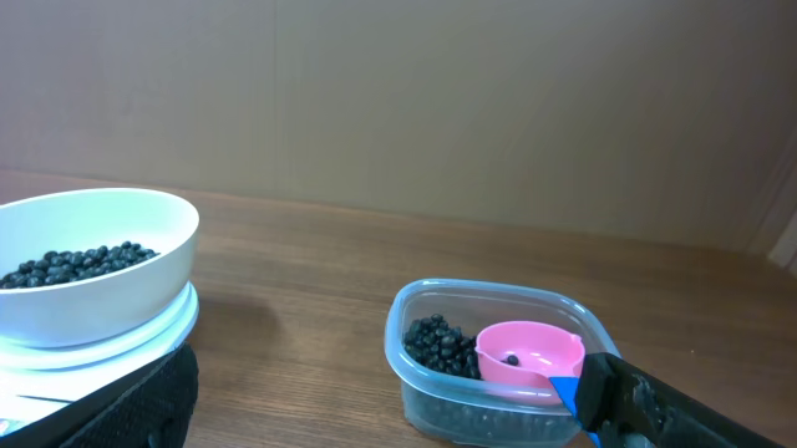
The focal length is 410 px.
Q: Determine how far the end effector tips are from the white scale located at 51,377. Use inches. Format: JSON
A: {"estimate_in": 12.0}
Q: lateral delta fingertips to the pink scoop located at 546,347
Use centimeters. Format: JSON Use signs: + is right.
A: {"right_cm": 11.7}
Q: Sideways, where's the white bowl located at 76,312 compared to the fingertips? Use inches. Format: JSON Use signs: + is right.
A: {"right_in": -8.0}
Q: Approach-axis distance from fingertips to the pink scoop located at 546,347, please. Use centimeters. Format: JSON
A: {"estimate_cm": 17.5}
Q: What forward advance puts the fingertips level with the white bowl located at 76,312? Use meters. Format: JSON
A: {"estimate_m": 0.135}
